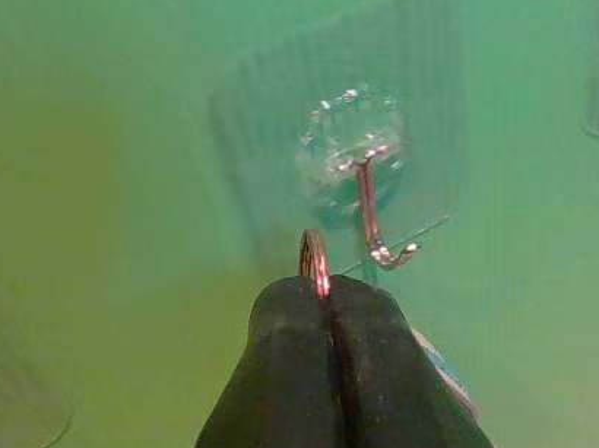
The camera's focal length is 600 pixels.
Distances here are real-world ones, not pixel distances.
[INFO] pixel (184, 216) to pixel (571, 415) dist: 7.5 inches
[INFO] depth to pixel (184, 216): 4.7 inches
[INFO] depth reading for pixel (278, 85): 4.5 inches
